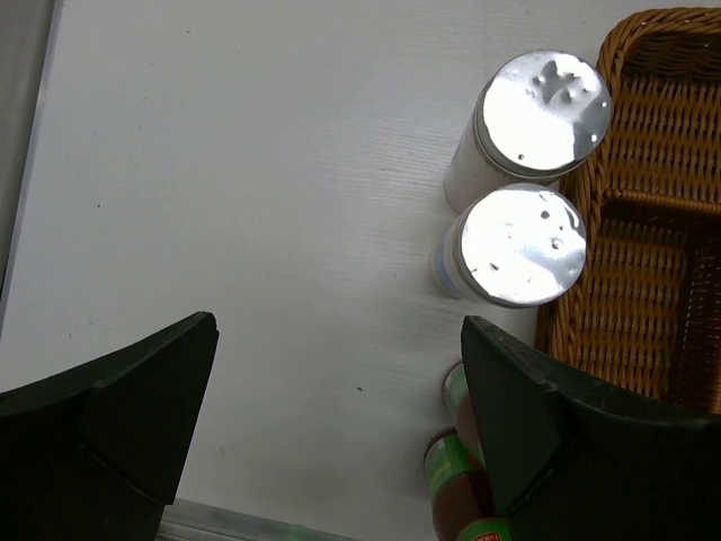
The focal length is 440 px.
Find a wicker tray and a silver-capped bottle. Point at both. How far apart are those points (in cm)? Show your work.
Wicker tray: pixel (637, 324), depth ≈ 33.1 cm
Silver-capped bottle: pixel (542, 113), depth ≈ 20.0 cm
Difference across the image ≈ 16.9 cm
Depth difference = 33.1 - 20.0 = 13.1 cm
Straight-line distance = sqrt(difference across the image^2 + depth difference^2) = sqrt(16.9^2 + 13.1^2) = 21.4 cm
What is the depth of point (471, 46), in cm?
35.1
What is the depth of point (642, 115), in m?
0.332
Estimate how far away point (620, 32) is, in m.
0.281
